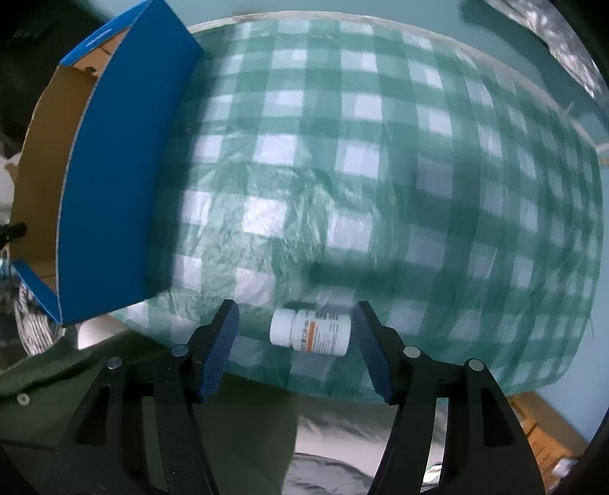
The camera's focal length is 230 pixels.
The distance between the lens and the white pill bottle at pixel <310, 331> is 6.1 inches.
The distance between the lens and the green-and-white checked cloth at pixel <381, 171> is 7.0 inches.
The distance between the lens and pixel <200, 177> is 7.8 inches.
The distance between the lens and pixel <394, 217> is 7.0 inches.
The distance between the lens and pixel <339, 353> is 6.3 inches.
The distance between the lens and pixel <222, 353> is 3.4 inches.
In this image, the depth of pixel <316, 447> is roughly 20.2 inches.
